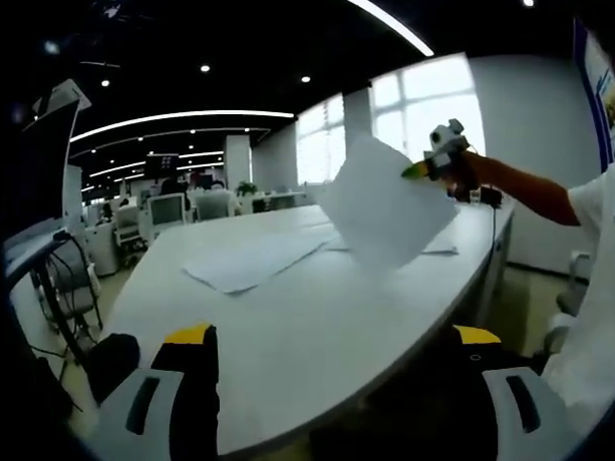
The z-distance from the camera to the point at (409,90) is 7 feet.
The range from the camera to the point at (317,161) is 14 feet.
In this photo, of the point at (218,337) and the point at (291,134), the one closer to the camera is the point at (218,337).
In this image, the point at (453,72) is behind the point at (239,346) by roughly 5 feet.
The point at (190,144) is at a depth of 18 feet.
